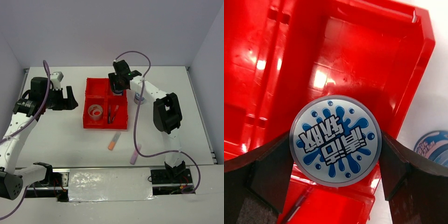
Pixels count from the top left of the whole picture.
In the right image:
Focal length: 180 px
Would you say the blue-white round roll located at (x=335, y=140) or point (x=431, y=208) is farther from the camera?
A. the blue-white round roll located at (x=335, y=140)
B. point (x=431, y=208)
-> A
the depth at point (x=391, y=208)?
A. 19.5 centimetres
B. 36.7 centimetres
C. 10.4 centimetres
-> C
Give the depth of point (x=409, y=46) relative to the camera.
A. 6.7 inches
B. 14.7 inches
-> A
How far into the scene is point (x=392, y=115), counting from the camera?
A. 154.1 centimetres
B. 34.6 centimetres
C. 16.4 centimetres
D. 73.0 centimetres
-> C
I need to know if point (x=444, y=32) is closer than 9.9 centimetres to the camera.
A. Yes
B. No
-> B
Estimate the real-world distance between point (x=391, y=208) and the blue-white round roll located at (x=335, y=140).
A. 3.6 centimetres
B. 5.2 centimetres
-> B
